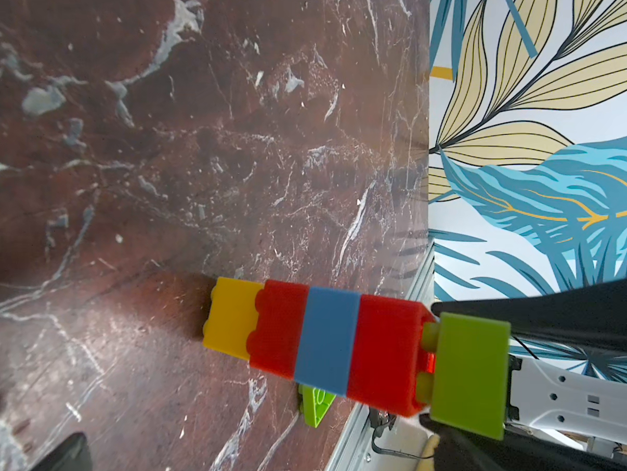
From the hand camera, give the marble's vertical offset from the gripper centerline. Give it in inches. up by 2.7
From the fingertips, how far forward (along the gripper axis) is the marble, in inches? 2.2
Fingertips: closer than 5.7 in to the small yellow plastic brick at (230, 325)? yep
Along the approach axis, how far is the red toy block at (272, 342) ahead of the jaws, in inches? 1.6
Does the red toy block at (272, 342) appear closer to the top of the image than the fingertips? yep
